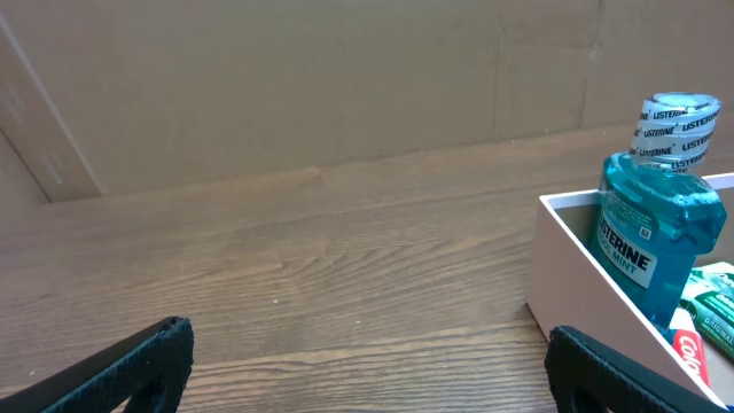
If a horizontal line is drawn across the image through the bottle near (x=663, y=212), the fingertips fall below it.
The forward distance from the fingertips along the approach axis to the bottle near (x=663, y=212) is 9.9 centimetres.
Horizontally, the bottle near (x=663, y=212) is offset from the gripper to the right.
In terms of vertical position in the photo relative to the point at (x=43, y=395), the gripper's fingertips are further up.
